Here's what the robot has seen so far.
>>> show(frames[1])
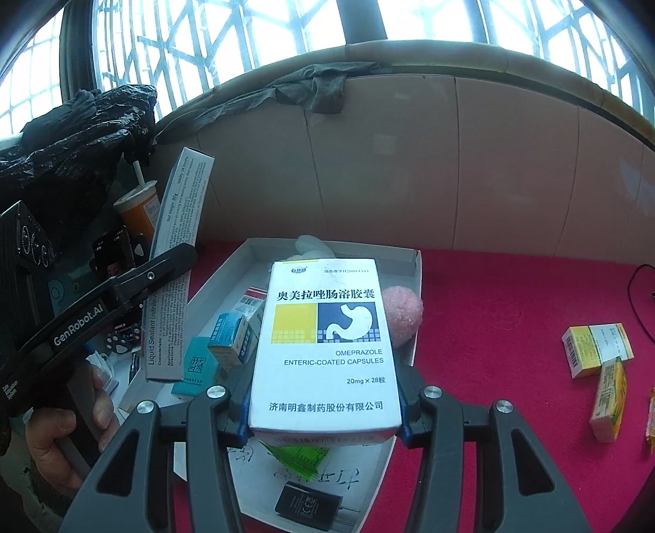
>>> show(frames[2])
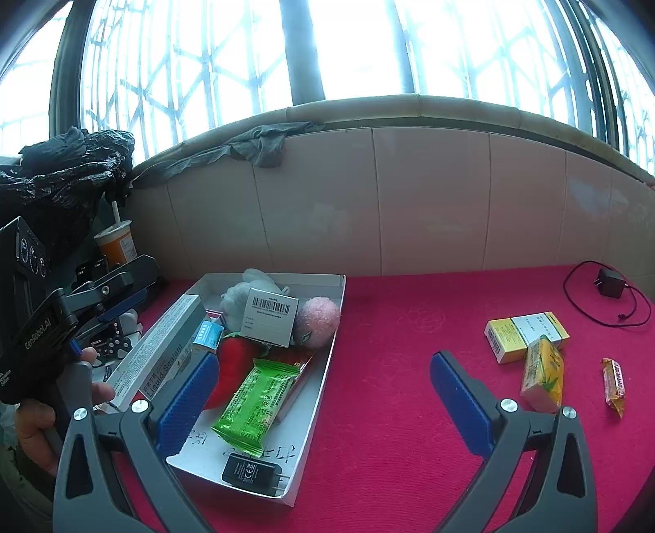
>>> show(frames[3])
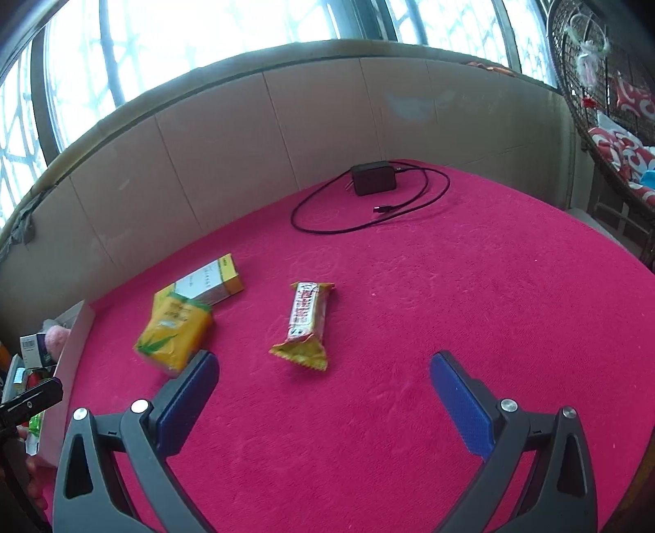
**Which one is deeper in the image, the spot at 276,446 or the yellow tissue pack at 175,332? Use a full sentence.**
Between the yellow tissue pack at 175,332 and the spot at 276,446, the object deeper in the scene is the yellow tissue pack at 175,332.

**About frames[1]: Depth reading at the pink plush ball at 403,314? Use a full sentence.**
The camera sees the pink plush ball at 403,314 at a depth of 7.5 inches.

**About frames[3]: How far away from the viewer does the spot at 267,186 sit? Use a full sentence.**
The camera is separated from the spot at 267,186 by 17.2 inches.

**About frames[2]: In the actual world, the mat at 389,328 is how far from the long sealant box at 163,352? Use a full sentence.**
The distance of the mat at 389,328 from the long sealant box at 163,352 is about 10.8 inches.

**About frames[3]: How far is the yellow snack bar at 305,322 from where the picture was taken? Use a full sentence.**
The yellow snack bar at 305,322 is at a depth of 7.2 inches.

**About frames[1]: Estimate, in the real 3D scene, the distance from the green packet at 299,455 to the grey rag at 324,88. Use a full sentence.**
The distance from the green packet at 299,455 to the grey rag at 324,88 is 14.4 inches.

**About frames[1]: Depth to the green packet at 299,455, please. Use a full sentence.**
The distance from the camera to the green packet at 299,455 is 5.8 inches.

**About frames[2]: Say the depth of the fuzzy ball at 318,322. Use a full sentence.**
Relative to the camera, the fuzzy ball at 318,322 sits at a depth of 9.9 inches.

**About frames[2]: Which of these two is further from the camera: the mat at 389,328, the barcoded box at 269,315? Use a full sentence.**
Given the mat at 389,328 and the barcoded box at 269,315, the farther one from the lens is the mat.

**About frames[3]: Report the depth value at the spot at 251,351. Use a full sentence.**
The picture puts the spot at 251,351 at a depth of 8.0 inches.

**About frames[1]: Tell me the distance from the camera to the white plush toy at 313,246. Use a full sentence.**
Along the camera's viewing axis, the white plush toy at 313,246 is 12.2 inches out.

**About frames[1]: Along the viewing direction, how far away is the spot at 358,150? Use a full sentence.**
The spot at 358,150 lies at roughly 11.9 inches from the camera.

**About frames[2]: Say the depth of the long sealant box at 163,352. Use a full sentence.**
As far as I can tell, the long sealant box at 163,352 is 8.6 inches from the camera.

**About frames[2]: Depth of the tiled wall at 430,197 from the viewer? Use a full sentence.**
Relative to the camera, the tiled wall at 430,197 sits at a depth of 14.4 inches.

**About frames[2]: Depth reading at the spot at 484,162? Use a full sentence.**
As far as I can tell, the spot at 484,162 is 12.6 inches from the camera.

